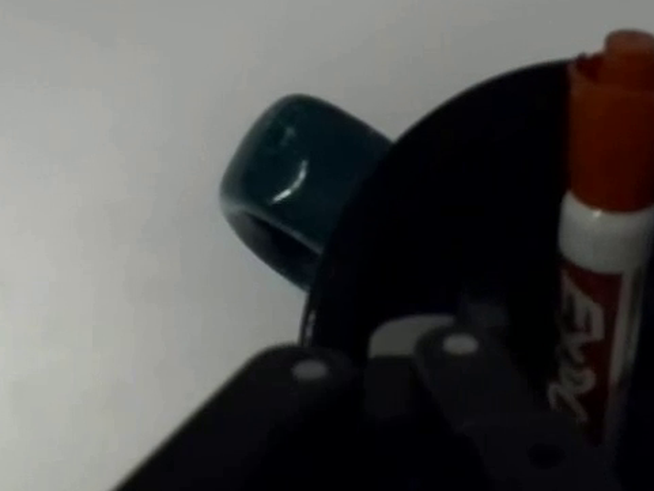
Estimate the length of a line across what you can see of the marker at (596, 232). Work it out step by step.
Physical size ≈ 1.6 cm
Opposite edges: (560, 226), (652, 243)
Size in the image = √((652 − 560)² + (243 − 226)²) = 94 px
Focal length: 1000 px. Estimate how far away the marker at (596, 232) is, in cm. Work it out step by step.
Depth = focal length × physical size / size in the image = 1000 × 1.6 / 94 = 17.0 cm
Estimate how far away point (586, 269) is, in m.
0.176
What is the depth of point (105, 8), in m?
0.271
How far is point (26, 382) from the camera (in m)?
0.244
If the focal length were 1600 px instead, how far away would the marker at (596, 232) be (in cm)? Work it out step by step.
Depth = focal length × physical size / size in the image = 1600 × 1.6 / 94 = 27.2 cm
